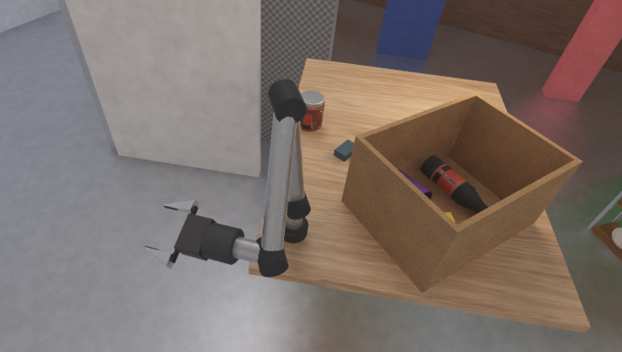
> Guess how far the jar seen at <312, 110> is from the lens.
Around 1.17 metres
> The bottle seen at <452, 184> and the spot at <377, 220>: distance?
Around 0.26 metres
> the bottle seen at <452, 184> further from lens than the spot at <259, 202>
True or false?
False
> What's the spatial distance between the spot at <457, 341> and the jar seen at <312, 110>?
Around 1.22 metres
